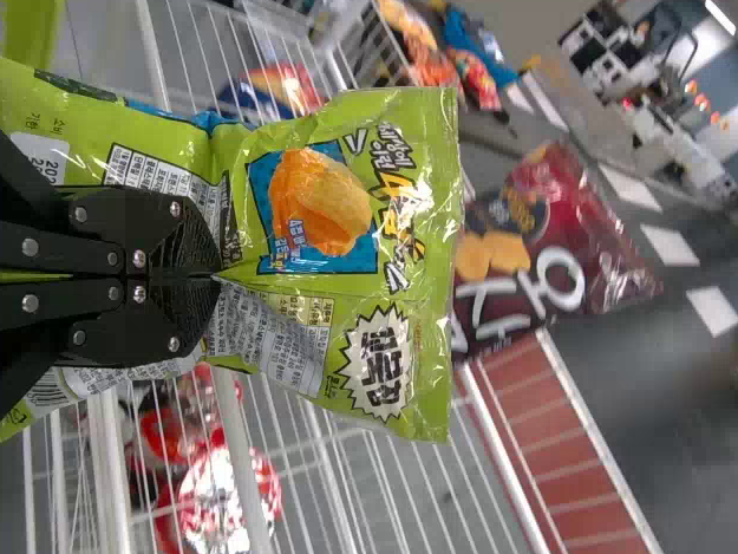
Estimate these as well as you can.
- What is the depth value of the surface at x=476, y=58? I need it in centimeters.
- 155.2 centimeters or so.
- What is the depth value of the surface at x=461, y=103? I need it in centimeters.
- 136.5 centimeters or so.
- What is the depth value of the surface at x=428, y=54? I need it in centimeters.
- 134.0 centimeters or so.
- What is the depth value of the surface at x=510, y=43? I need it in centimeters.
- 224.0 centimeters or so.
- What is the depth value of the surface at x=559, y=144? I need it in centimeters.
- 40.2 centimeters or so.
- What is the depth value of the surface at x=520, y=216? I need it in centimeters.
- 37.8 centimeters or so.
